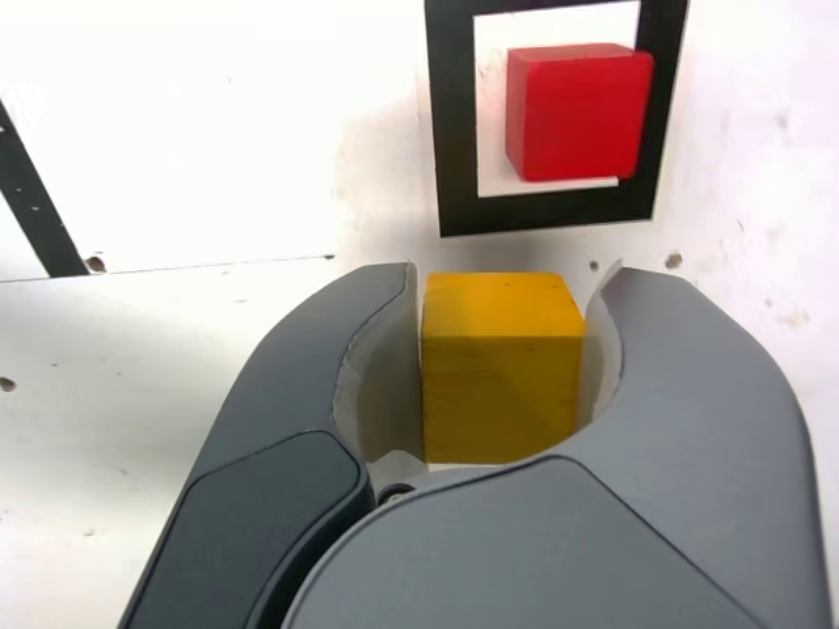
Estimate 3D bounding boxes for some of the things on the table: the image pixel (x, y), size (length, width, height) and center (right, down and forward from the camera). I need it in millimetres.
red cube: [573, 112]; [42, 40, 42]; [53, -76, 186] mm

